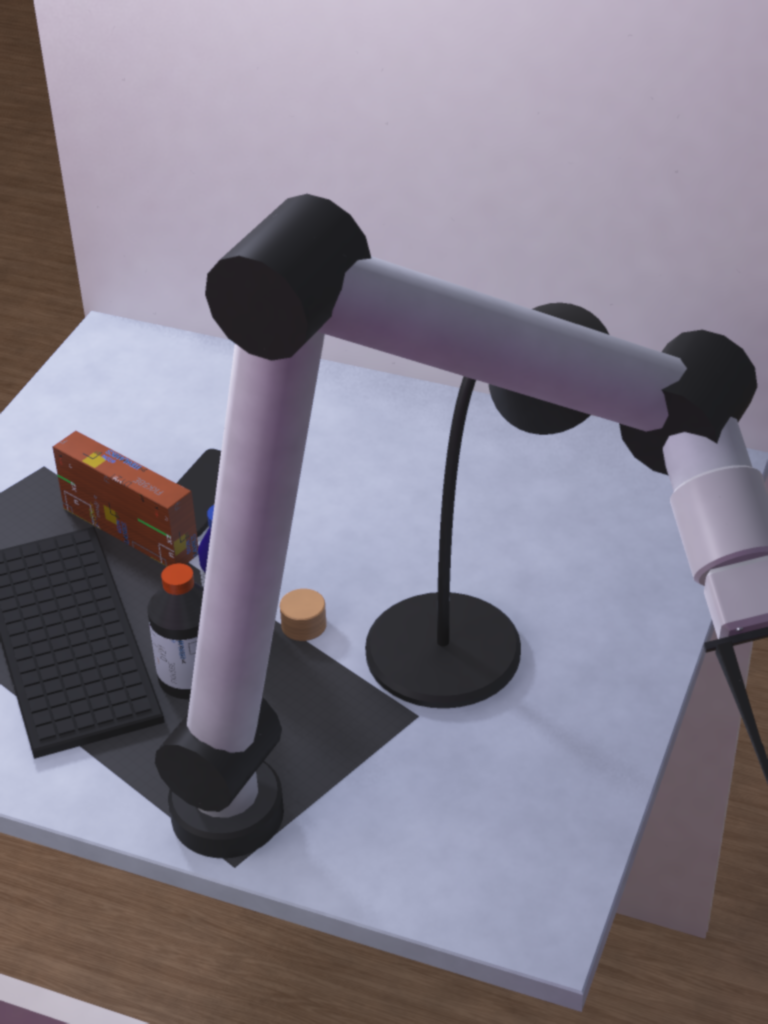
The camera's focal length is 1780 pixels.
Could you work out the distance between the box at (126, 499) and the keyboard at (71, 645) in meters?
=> 0.18 meters
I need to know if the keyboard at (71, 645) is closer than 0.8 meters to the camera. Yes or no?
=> no
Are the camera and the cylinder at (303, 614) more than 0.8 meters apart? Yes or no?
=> yes
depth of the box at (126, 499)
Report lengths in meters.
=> 1.90 meters
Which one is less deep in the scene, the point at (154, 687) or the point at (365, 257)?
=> the point at (365, 257)
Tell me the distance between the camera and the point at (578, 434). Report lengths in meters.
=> 2.08 meters
